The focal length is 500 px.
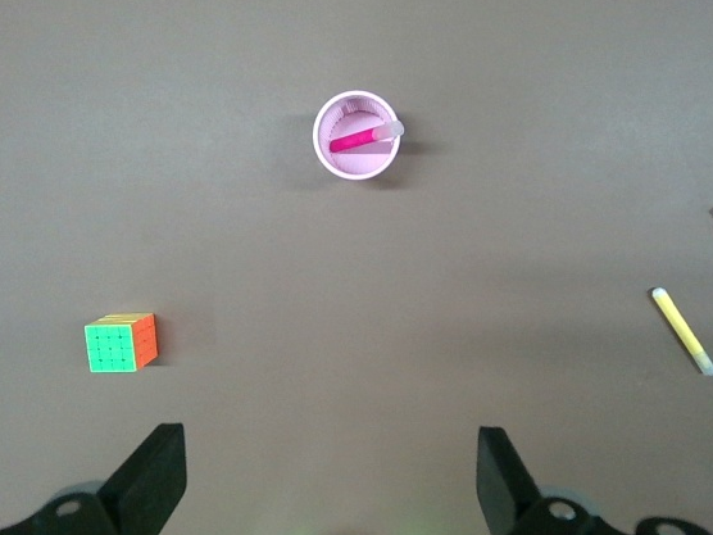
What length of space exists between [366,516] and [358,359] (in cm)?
22.8

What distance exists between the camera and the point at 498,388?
0.647 meters

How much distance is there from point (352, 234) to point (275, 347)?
0.181 metres

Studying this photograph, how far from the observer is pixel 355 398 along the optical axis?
2.168 feet

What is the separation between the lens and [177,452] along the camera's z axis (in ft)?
0.485

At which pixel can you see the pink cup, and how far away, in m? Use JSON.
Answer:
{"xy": [325, 148], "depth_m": 0.551}

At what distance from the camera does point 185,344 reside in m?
0.664

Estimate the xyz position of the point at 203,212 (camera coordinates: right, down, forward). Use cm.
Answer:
(-19.5, -7.0, 63.4)

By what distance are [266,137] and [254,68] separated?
83 millimetres

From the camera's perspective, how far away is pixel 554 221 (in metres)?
0.609

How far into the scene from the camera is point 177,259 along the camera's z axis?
0.647m

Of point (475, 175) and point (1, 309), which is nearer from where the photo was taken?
point (475, 175)

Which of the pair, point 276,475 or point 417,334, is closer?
point 417,334

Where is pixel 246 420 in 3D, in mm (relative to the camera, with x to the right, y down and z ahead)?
(-149, 207, 676)

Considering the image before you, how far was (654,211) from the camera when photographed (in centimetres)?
59.9

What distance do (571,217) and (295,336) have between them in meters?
0.379

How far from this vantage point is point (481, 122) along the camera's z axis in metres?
0.596

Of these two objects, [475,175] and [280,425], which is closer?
[475,175]
